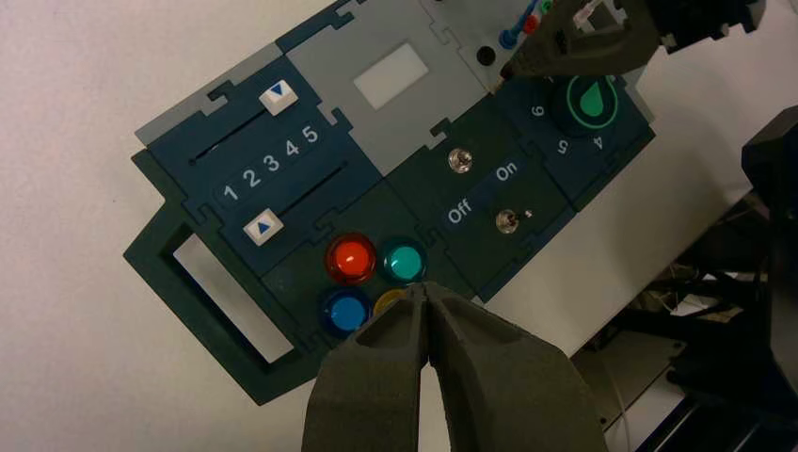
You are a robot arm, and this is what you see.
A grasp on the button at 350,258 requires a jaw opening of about 3 cm.
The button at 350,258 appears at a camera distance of 24 cm.
